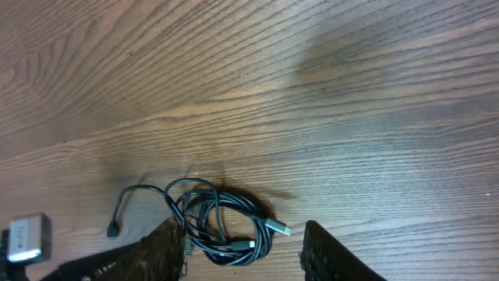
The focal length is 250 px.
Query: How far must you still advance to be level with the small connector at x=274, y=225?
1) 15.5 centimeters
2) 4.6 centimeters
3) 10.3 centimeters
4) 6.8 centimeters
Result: 1
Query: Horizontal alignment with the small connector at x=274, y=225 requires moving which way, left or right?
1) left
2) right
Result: 2
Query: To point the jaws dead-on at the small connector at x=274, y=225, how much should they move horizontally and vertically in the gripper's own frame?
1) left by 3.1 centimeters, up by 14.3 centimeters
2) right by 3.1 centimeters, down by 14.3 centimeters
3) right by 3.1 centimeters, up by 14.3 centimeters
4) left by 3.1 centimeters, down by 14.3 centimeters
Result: 2
